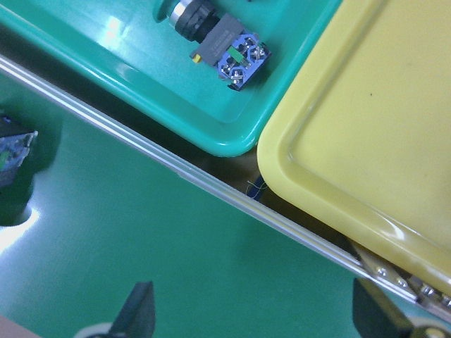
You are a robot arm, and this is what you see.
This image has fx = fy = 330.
(1) How big a vertical shift, in the gripper's own frame, aims the gripper at the green tray at (111, 41)?
Solution: Should be 14.2 centimetres up.
(2) Tell me the sideways offset of the green tray at (111, 41) relative to the end effector.
Solution: About 9.7 centimetres left.
(3) What distance along the pointing axis separates the jaws from the green tray at (111, 41)?
Solution: Close to 9.8 centimetres.
